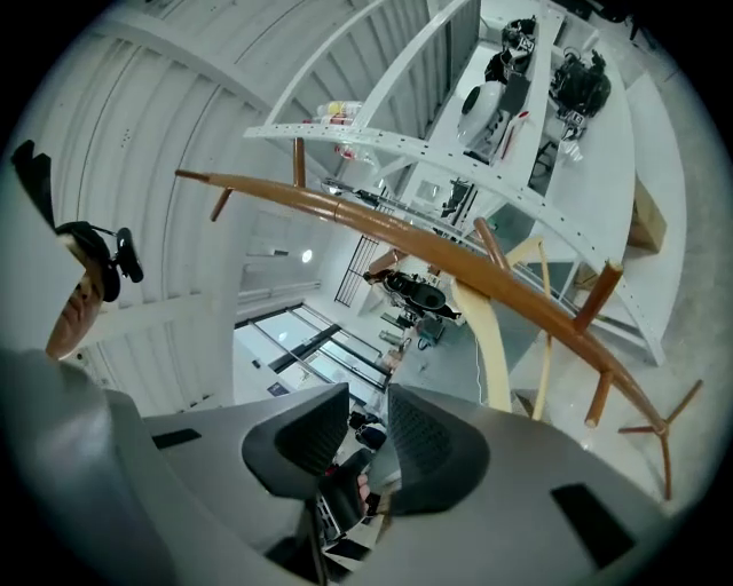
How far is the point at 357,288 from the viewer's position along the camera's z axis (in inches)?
244.02

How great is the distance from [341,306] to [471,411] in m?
6.551

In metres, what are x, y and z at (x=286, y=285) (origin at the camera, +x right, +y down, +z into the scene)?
(-2.605, -0.320, 5.351)

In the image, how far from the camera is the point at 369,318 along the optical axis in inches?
245.63

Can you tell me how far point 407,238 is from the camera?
6.29 inches

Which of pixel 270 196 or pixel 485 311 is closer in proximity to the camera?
pixel 485 311

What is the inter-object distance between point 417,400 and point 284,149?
994mm

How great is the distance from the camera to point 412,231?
15.9 centimetres

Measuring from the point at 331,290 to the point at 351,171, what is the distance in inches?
226.35

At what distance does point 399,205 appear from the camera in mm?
884

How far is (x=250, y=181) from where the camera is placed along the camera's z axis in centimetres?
22.7

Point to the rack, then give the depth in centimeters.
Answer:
[458, 258], 14.8 centimeters

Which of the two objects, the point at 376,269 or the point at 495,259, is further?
the point at 376,269

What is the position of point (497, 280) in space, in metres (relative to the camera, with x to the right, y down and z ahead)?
(0.123, -0.014, 0.140)

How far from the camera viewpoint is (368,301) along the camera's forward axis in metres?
6.188

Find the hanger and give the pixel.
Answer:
(491, 342)

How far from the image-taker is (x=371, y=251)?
5.806 m

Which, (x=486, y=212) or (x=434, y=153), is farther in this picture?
(x=486, y=212)

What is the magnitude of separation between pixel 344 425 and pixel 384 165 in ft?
2.441
